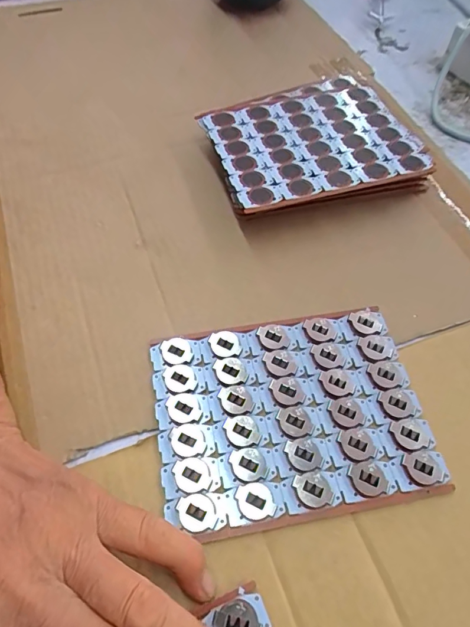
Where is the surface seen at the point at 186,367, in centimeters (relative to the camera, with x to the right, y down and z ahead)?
(-2.8, 3.2, 25.3)

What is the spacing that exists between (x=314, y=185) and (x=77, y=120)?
222 mm

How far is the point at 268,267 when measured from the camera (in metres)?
0.31

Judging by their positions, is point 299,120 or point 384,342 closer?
point 384,342

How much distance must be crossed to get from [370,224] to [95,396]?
0.23 m

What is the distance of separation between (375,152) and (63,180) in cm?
24.6

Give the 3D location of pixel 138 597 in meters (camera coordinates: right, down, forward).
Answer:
(-0.037, 0.109, 0.164)

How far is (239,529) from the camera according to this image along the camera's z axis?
21.2 cm

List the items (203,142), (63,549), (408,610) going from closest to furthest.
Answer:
(63,549) → (408,610) → (203,142)

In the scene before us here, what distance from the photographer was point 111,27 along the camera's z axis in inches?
19.44

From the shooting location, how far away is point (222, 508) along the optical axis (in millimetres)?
216

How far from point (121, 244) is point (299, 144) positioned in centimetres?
15.4

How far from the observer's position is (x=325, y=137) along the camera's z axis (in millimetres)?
336

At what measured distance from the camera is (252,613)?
7.56 inches

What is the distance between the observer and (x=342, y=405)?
245mm

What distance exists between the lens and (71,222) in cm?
32.1

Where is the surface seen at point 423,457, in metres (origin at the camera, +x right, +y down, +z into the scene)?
(0.101, 0.077, 0.230)

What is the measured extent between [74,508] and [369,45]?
0.53 meters

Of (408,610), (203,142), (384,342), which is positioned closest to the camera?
(408,610)

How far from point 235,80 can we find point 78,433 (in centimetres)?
40.4

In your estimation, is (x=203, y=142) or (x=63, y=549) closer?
(x=63, y=549)

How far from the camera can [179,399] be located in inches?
9.55

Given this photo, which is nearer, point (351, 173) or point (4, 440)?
point (4, 440)
